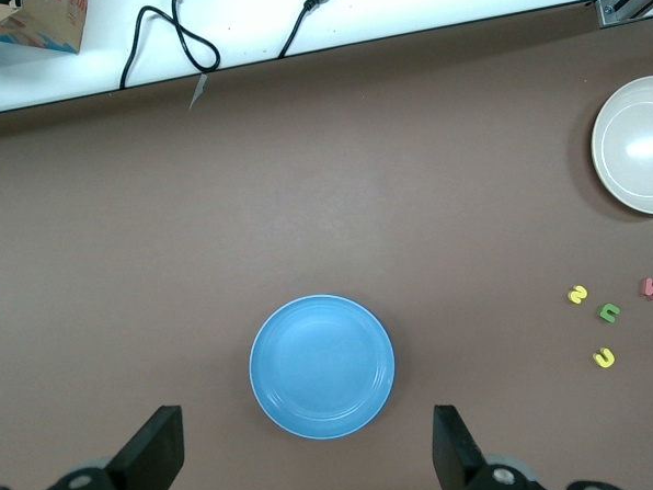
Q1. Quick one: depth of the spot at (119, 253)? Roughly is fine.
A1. 61 centimeters

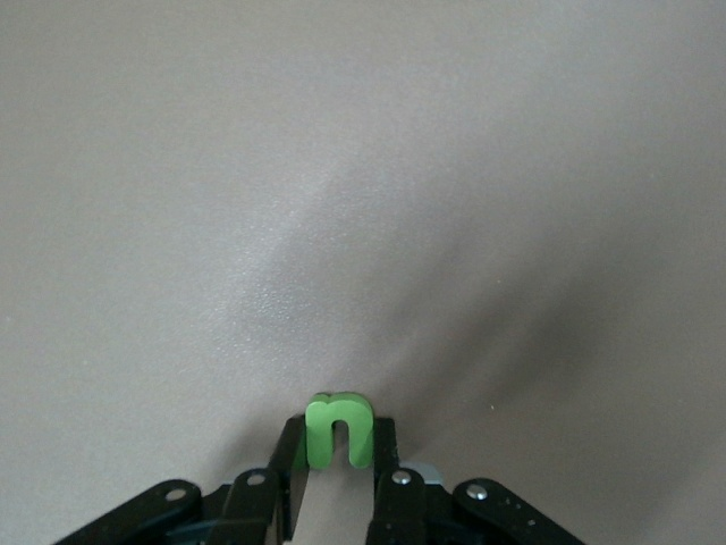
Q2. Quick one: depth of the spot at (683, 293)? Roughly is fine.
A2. 15 centimeters

